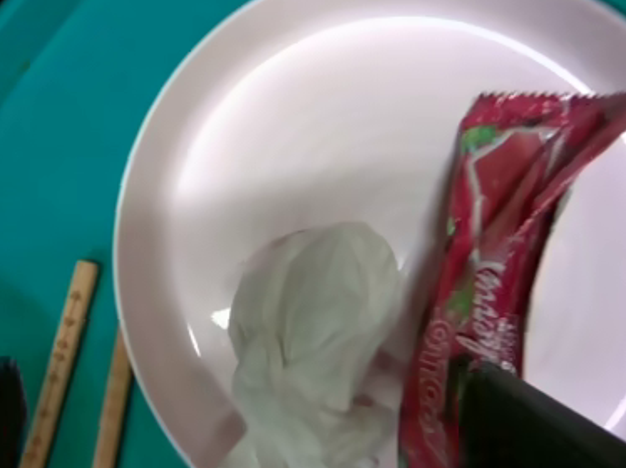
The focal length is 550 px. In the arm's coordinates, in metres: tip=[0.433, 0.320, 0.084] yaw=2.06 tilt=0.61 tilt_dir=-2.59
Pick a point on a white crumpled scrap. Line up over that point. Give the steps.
White crumpled scrap: at (320, 316)
Where the gripper would land: (248, 356)
Error right in the picture ≈ 0.018 m
Error up in the picture ≈ 0.011 m
Picture right, in the arm's axes = (cos(yaw), sin(yaw)) = (cos(2.06), sin(2.06)) = (-0.470, 0.883)
Picture up, in the arm's axes = (-sin(yaw), cos(yaw)) = (-0.883, -0.470)
Move = error right · picture right + error up · picture up = 0.018 · (-0.470, 0.883) + 0.011 · (-0.883, -0.470) = (-0.018, 0.011) m
Target = tip + move = (0.433, 0.320) + (-0.018, 0.011) = (0.415, 0.331) m
Distance to move = √((-0.018)² + 0.011²) = 0.021 m
Lined up before the move (within 0.02 m)? 0.021 ≥ 0.02, so no
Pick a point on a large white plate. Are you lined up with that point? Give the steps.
Large white plate: at (328, 109)
Where the gripper would land: (248, 356)
Error right in the picture ≈ 0.025 m
Error up in the picture ≈ 0.075 m
Picture right, in the arm's axes = (cos(yaw), sin(yaw)) = (cos(2.06), sin(2.06)) = (-0.470, 0.883)
Picture up, in the arm's axes = (-sin(yaw), cos(yaw)) = (-0.883, -0.470)
Move = error right · picture right + error up · picture up = 0.025 · (-0.470, 0.883) + 0.075 · (-0.883, -0.470) = (-0.078, -0.013) m
Target = tip + move = (0.433, 0.320) + (-0.078, -0.013) = (0.355, 0.307) m
Distance to move = √((-0.078)² + (-0.013)²) = 0.079 m
Lined up (within 0.02 m)? 0.079 ≥ 0.02, so no
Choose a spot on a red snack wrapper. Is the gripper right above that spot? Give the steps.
Red snack wrapper: at (496, 259)
Where the gripper would land: (248, 356)
Error right in the picture ≈ 0.066 m
Error up in the picture ≈ 0.025 m
Picture right, in the arm's axes = (cos(yaw), sin(yaw)) = (cos(2.06), sin(2.06)) = (-0.470, 0.883)
Picture up, in the arm's axes = (-sin(yaw), cos(yaw)) = (-0.883, -0.470)
Move = error right · picture right + error up · picture up = 0.066 · (-0.470, 0.883) + 0.025 · (-0.883, -0.470) = (-0.053, 0.047) m
Target = tip + move = (0.433, 0.320) + (-0.053, 0.047) = (0.380, 0.367) m
Distance to move = √((-0.053)² + 0.047²) = 0.071 m
Lined up (within 0.02 m)? 0.071 ≥ 0.02, so no
